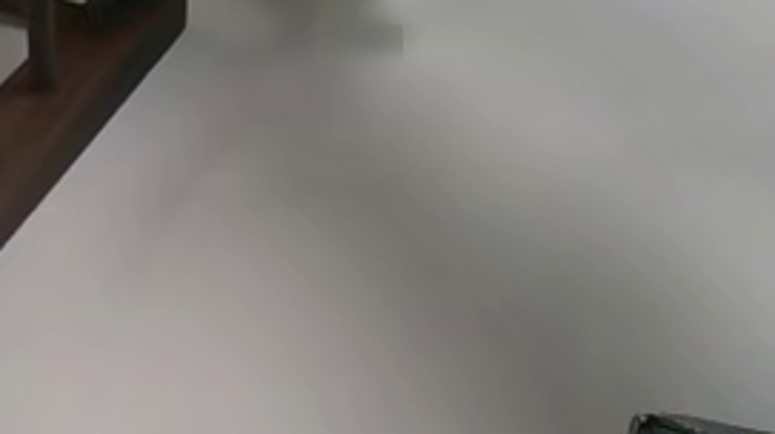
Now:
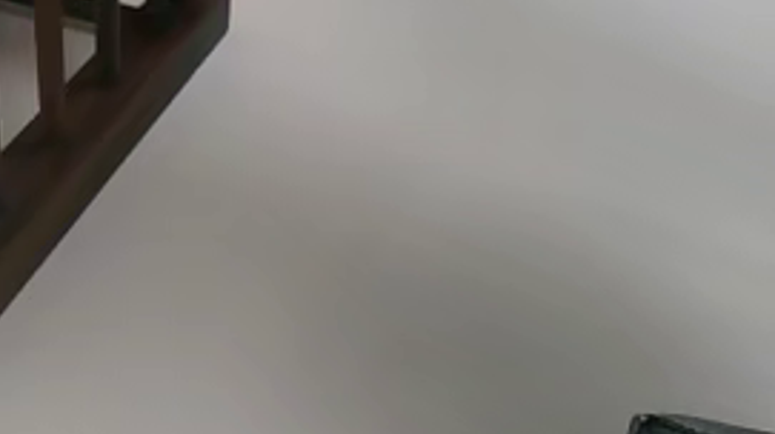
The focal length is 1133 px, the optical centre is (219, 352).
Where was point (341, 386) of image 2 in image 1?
out of view
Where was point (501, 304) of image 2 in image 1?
[486, 340]
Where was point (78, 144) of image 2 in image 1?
[5, 159]
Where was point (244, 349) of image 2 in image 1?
[190, 397]
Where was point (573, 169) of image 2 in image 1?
[566, 184]
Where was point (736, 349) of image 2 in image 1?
[752, 392]
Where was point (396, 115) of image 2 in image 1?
[368, 123]
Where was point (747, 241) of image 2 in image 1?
[762, 265]
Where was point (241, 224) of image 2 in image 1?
[192, 248]
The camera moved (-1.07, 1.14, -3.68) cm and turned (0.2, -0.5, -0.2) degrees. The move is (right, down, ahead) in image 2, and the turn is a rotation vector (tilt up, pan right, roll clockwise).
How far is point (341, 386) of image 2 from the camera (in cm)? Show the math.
Same point in image 1: out of view, so can't triangulate
Depth: about 27.6 cm
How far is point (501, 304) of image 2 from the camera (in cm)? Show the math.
Same point in image 1: (486, 340)
Lens distortion: small
Corrected for the turn = (486, 340) rotated by (-0.2, 0.5, 0.2) degrees = (496, 345)
Parallax in y = 345 - 304 = 41 px
Pixels from centre = 345 - 352 = -7 px
Depth = (focal length * move down - pixels from centre * move ahead) / parallax = (1133 * 1.14 - (-7) * (-3.68)) / 41 = (1291.62 - 25.76) / 41 = 1265.86 / 41 = 30.9 cm
